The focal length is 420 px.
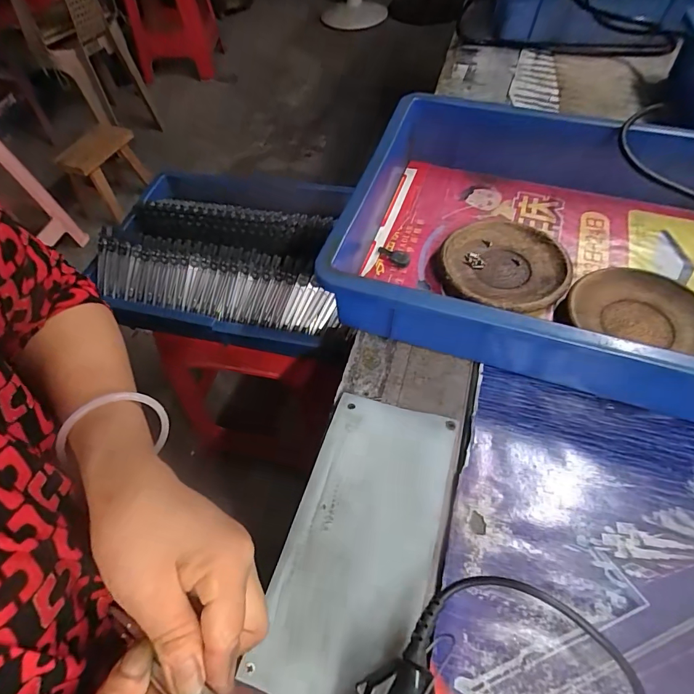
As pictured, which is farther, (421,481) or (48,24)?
(48,24)

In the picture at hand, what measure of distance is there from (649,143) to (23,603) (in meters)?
0.58

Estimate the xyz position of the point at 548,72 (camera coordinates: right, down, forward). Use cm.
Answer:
(29.0, -40.0, 63.7)

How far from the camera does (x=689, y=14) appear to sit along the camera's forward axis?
0.57m

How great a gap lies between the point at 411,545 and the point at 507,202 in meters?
0.37

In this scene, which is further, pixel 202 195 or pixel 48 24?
pixel 48 24

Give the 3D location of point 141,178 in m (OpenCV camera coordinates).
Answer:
(-0.708, -0.577, 1.384)

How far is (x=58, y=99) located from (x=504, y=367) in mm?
1829

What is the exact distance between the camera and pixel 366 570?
0.27 m

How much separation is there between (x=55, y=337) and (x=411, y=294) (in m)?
0.25

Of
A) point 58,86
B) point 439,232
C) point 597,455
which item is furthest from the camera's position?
point 58,86

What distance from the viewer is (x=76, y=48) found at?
1308mm

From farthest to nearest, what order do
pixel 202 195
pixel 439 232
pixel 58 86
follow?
1. pixel 58 86
2. pixel 202 195
3. pixel 439 232

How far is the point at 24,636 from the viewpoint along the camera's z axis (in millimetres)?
170

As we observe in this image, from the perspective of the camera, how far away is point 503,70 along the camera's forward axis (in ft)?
2.12

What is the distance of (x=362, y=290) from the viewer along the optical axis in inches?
12.16

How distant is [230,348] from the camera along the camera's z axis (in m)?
0.58

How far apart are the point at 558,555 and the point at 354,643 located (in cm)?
14.6

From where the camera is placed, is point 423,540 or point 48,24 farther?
point 48,24

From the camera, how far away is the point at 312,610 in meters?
0.25

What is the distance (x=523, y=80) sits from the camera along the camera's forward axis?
0.62 meters

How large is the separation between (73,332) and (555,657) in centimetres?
37.5

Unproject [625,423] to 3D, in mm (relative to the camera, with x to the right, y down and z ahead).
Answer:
(212, 59, 338)
